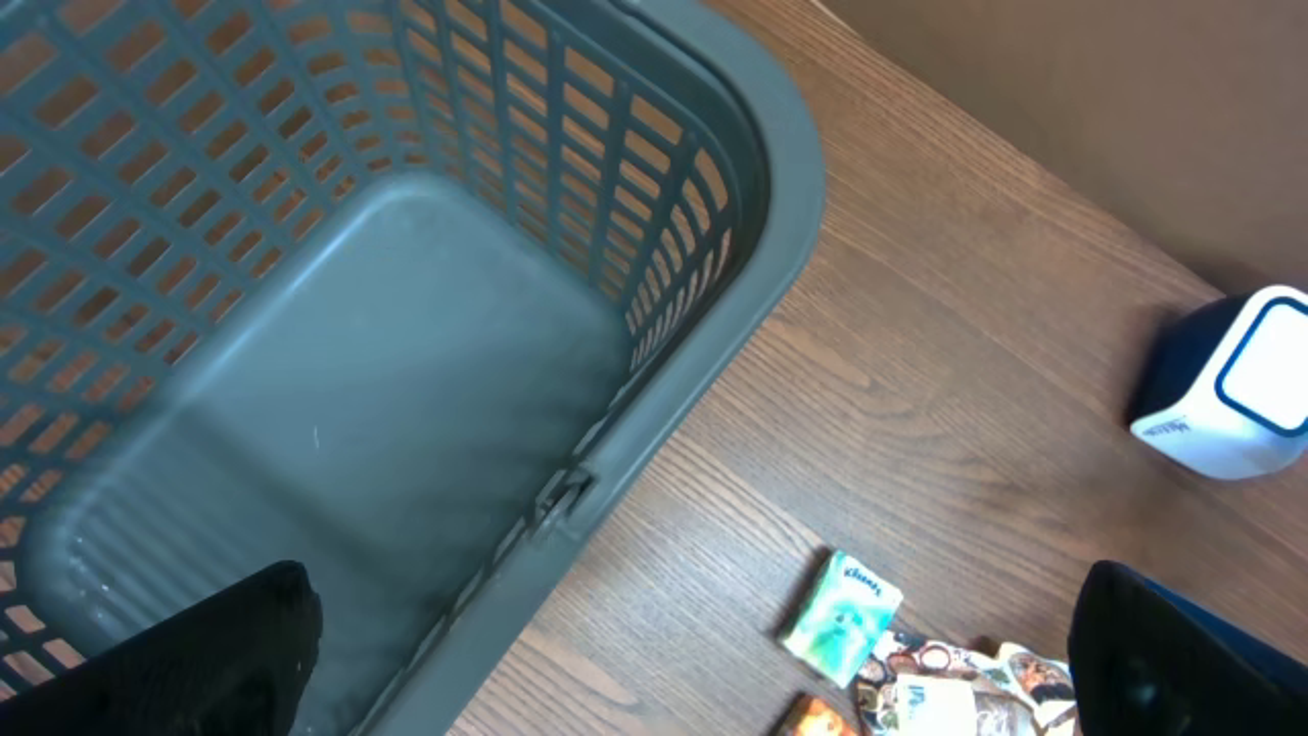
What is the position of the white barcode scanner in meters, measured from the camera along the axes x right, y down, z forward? (0.395, 0.028, 0.461)
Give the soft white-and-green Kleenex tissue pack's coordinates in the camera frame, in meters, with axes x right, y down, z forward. (0.128, 0.164, 0.445)
